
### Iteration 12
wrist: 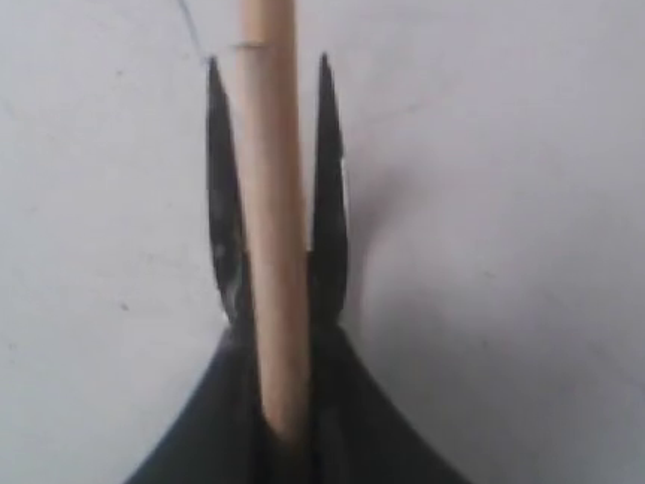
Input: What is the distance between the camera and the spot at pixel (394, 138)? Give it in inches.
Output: ~5.2 inches
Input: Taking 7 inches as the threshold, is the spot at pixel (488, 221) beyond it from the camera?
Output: No

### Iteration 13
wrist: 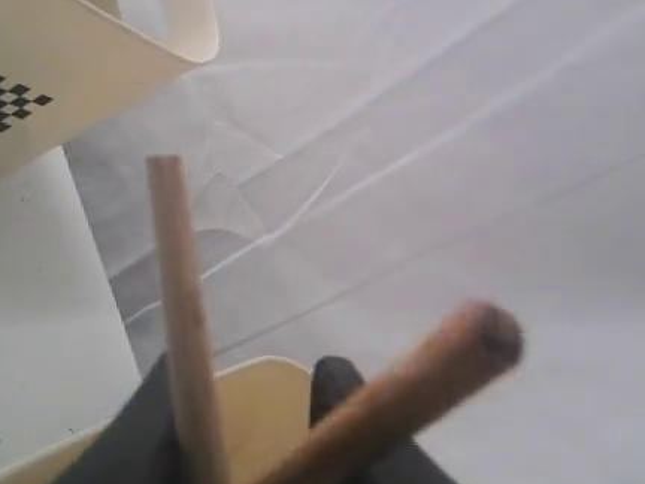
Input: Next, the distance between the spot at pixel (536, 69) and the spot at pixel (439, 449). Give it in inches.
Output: ~9.1 inches

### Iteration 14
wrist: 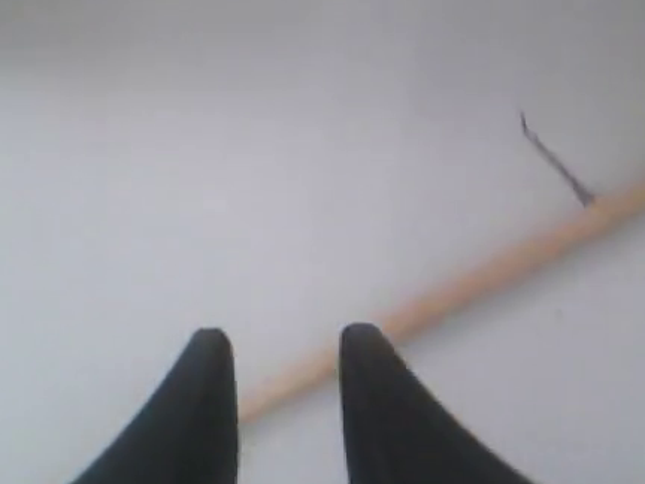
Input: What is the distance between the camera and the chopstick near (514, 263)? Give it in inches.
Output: ~7.7 inches
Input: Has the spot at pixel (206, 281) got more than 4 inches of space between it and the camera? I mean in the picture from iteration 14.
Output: Yes
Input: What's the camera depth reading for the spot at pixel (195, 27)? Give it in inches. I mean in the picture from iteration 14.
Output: ~7.3 inches
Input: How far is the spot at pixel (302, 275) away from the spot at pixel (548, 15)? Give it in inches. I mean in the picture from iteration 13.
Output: ~9.0 inches
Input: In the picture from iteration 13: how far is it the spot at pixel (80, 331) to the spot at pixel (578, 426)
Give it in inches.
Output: ~11.2 inches
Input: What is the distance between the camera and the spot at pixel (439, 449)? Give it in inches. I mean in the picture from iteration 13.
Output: ~17.7 inches
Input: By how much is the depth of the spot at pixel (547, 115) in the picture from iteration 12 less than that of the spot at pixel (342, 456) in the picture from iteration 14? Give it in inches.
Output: 2.8 inches
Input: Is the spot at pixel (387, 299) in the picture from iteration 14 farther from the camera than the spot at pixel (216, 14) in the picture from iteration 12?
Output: Yes
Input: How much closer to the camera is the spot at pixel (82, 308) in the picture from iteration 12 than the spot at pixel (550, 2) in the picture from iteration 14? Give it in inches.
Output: 2.1 inches
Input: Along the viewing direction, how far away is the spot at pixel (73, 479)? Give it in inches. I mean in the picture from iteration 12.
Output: ~5.3 inches
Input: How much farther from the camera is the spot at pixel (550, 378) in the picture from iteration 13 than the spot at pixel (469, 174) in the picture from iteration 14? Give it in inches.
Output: 9.1 inches
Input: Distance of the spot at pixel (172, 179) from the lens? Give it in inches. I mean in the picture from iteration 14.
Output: ~7.5 inches
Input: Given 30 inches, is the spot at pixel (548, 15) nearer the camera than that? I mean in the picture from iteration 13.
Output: Yes
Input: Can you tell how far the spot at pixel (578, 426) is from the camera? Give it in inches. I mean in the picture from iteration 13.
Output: ~16.4 inches
